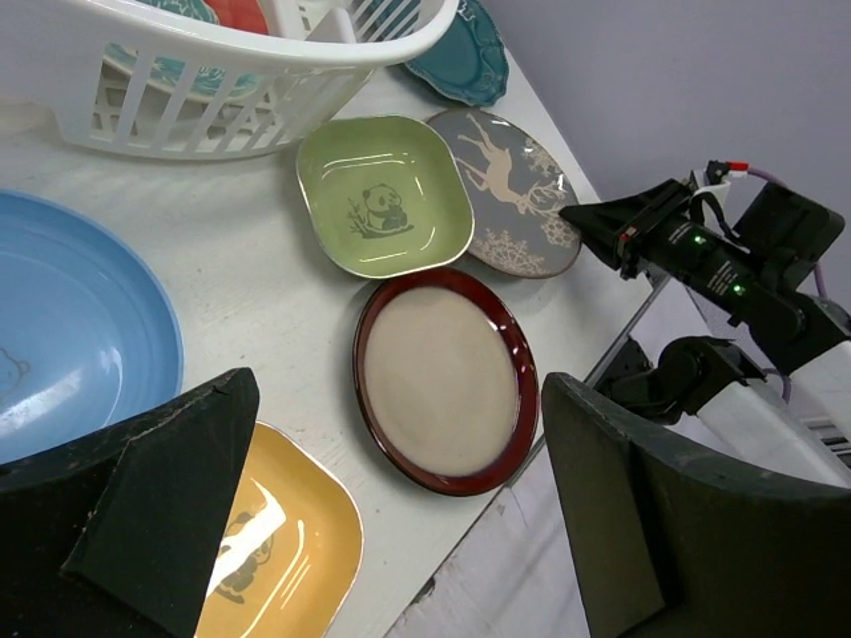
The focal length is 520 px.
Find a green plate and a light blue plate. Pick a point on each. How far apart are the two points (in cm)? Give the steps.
Green plate: at (386, 196), depth ~ 49.2 cm
Light blue plate: at (89, 332), depth ~ 31.7 cm
Gap across the image ~ 21.3 cm
Depth gap = 49.2 - 31.7 = 17.5 cm
Straight-line distance = sqrt(gap across the image**2 + depth gap**2) = sqrt(21.3**2 + 17.5**2) = 27.6 cm
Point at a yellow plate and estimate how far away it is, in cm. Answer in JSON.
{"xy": [290, 550], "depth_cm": 34.8}
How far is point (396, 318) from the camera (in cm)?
45.3
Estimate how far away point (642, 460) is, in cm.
8.3
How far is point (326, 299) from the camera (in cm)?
42.5
